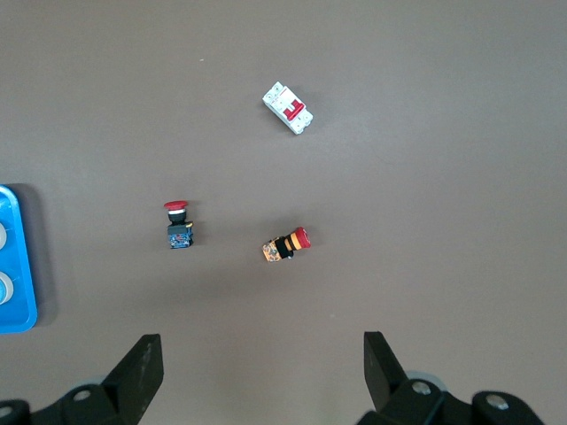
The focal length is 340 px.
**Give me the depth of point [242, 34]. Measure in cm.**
55.6

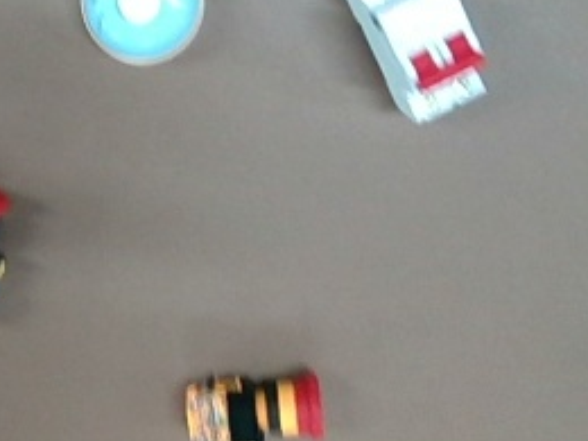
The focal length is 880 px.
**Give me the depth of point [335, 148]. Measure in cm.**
48.9

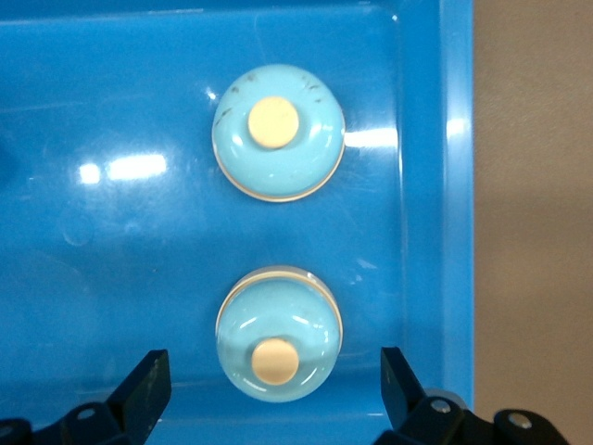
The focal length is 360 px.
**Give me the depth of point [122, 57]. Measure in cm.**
18.1

